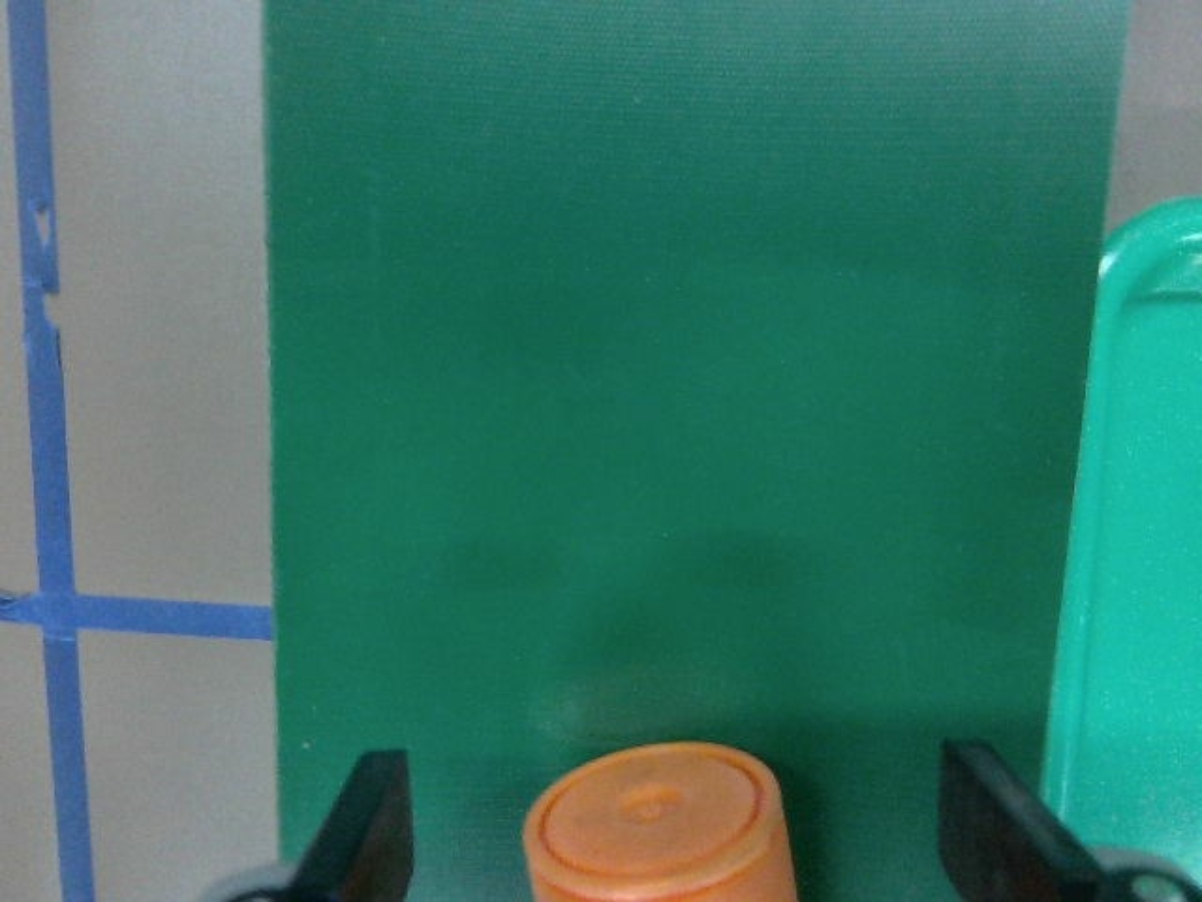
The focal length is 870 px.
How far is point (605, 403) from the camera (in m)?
0.164
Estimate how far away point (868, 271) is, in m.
0.158
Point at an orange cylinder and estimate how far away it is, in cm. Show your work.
Location: (678, 822)
Endpoints: (526, 822), (784, 822)
Span in pixels = 784 - 526 = 258 px
True span ≈ 4.6 cm
Distance from the camera = focal length * true span / span in pixels = 870 * 4.6 / 258 = 15.5 cm
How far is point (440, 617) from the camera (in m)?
0.172
